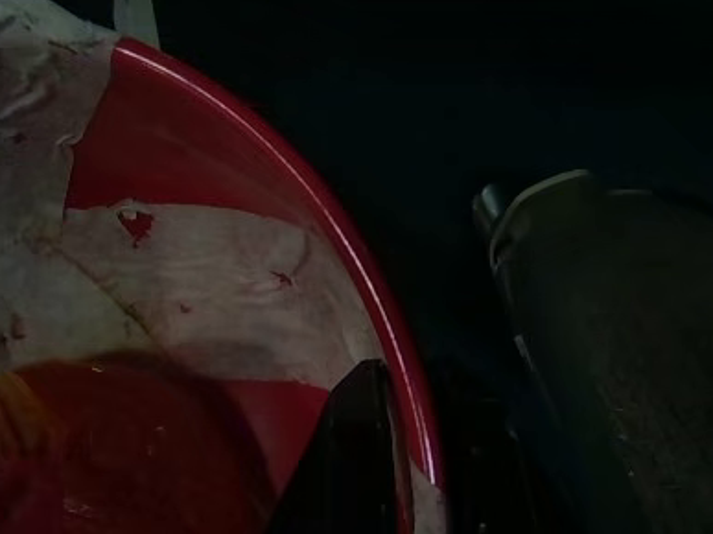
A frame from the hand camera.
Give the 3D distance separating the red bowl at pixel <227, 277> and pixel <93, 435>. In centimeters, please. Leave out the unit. 3.6
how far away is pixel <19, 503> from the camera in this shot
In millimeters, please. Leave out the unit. 124
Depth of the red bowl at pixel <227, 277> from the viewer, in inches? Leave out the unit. 5.4
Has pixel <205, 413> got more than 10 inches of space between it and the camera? No
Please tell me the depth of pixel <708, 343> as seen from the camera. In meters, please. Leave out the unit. 0.128
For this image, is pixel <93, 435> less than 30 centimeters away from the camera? Yes
